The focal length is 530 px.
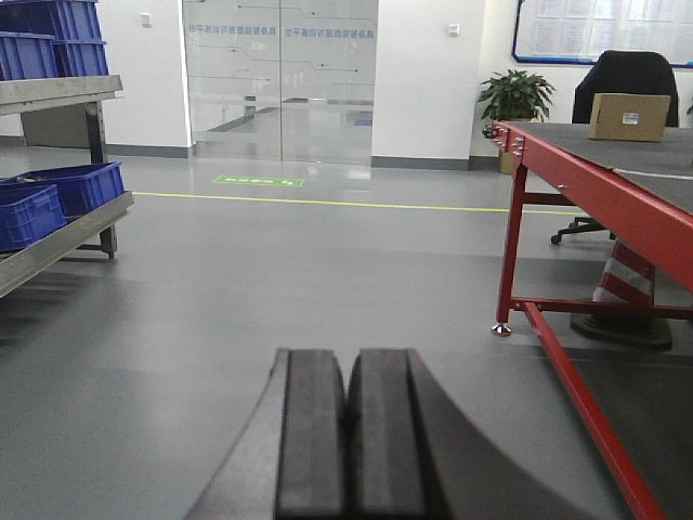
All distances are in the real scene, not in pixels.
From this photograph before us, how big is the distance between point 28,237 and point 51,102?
0.47 metres

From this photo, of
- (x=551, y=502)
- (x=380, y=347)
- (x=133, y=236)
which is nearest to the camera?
(x=551, y=502)

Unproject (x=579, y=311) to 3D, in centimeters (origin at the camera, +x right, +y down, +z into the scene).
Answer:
(86.7, 25.5, 202.7)

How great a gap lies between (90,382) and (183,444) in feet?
1.48

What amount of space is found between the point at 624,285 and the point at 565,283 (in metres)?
0.52

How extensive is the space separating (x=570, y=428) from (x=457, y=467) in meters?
1.67

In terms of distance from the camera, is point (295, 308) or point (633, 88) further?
point (633, 88)

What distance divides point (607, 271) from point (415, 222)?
1497 millimetres

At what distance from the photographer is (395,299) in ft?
7.63

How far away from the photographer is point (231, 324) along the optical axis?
2057 millimetres

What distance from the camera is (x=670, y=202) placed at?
0.92 meters

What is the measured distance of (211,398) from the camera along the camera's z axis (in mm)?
1621

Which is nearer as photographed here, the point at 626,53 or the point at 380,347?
the point at 380,347

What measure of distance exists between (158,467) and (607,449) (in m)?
1.09

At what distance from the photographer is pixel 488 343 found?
198.9 cm

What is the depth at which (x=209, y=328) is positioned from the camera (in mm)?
2024

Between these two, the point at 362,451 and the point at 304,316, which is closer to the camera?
the point at 362,451

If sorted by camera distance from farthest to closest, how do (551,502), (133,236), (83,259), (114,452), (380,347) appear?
(133,236), (83,259), (380,347), (114,452), (551,502)

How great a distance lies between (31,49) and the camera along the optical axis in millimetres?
1779

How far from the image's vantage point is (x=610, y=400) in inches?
66.27

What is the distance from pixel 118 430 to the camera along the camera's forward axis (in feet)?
4.83

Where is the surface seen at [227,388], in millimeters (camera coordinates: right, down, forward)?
(-377, 451, 1666)

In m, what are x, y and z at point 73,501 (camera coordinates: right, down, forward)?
(-0.637, 0.593, 1.237)
